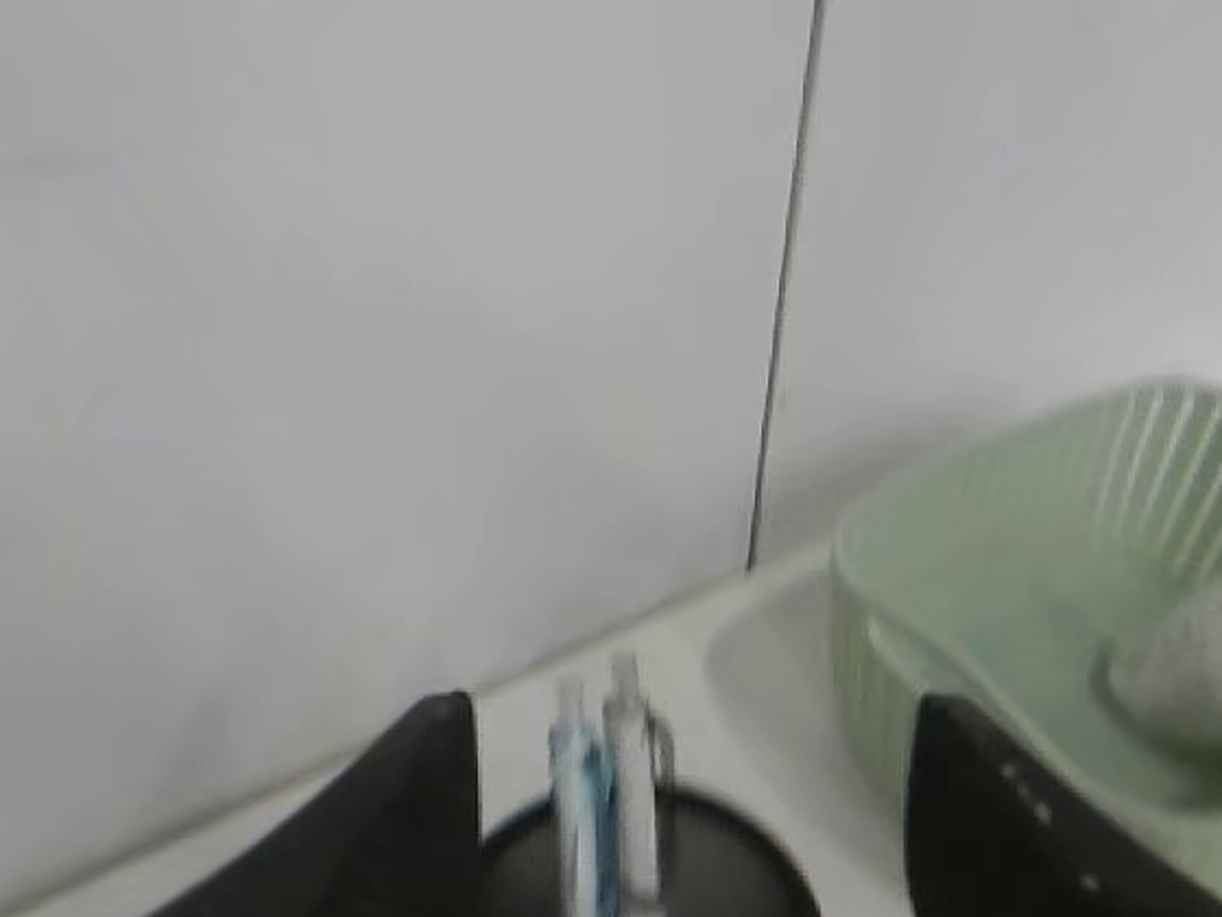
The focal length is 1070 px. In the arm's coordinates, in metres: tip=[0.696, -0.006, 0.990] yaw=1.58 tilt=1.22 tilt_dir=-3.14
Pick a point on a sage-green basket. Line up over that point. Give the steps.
Sage-green basket: pixel (996, 568)
Where the gripper would land: below the picture
Gap right in the picture ≈ 0.133 m
Gap up in the picture ≈ 0.235 m
Picture right, in the arm's axes = (cos(yaw), sin(yaw)) = (cos(1.58), sin(1.58)) = (-0.009, 1.000)
Picture up, in the arm's axes = (-sin(yaw), cos(yaw)) = (-1.000, -0.009)
Move = gap right × picture right + gap up × picture up = 0.133 × (-0.009, 1.000) + 0.235 × (-1.000, -0.009) = (-0.236, 0.131) m
New position = tip + move = (0.696, -0.006) + (-0.236, 0.131) = (0.460, 0.125) m
Length of the move = √((-0.236)² + 0.131²) = 0.270 m
Lined up already (within 0.02 m)? 0.270 ≥ 0.02, so no
